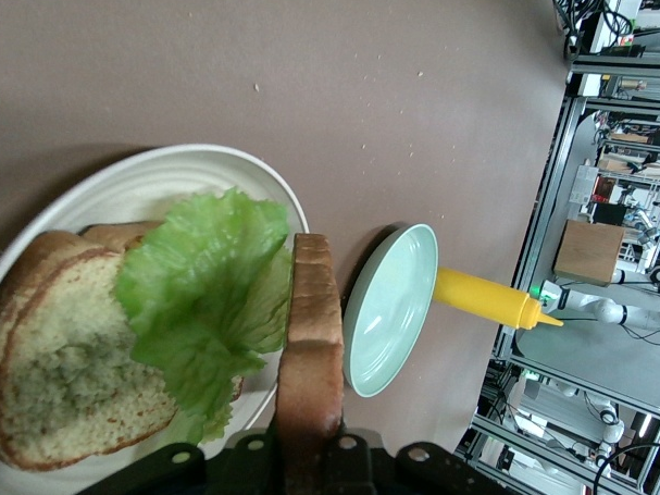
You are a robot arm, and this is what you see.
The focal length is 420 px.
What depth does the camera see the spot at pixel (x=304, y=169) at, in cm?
roughly 30.5 centimeters
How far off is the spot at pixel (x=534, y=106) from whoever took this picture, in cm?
roughly 89.8 centimeters
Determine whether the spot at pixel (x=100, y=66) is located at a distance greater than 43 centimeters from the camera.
no
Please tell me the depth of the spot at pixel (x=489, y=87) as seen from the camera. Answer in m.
roughly 0.609 meters
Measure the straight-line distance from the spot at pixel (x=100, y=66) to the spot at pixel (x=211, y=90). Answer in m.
roughly 0.058 meters
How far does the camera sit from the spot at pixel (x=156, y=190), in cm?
roughly 20.1 centimeters
